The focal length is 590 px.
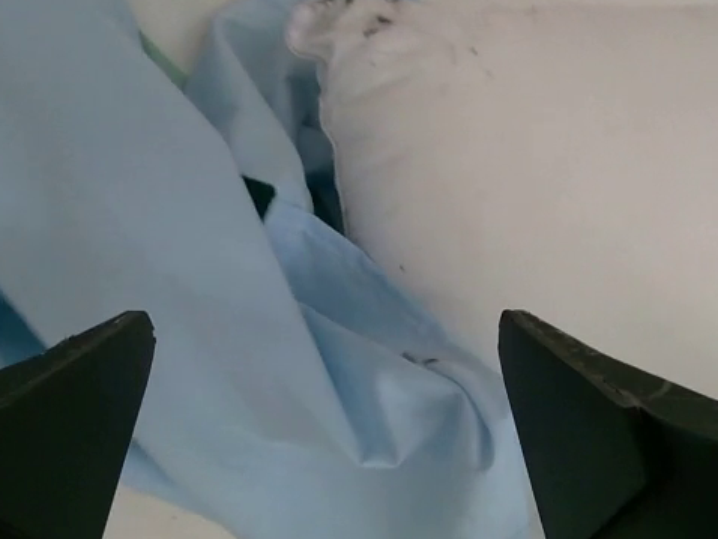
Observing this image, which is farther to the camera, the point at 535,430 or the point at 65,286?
the point at 65,286

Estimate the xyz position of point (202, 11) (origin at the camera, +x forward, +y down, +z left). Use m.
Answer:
(0.375, -0.168, 0.102)

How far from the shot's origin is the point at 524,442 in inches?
5.15

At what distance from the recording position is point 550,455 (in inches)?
4.55

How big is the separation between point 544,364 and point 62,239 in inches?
9.45

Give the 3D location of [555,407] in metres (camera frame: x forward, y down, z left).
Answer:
(0.112, 0.026, -0.037)

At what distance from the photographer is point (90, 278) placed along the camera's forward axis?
274 mm

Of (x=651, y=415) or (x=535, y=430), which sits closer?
(x=651, y=415)

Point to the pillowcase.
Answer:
(86, 191)

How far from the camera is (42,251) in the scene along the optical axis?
275 millimetres

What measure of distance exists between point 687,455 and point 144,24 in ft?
1.283

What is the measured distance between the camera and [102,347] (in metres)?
0.122

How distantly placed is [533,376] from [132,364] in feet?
0.304

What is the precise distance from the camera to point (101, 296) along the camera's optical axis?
0.273m

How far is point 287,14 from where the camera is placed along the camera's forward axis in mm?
375

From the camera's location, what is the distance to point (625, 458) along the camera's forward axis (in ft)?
0.278

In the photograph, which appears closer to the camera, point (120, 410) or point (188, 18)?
point (120, 410)

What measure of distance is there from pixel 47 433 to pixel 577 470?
9.2cm
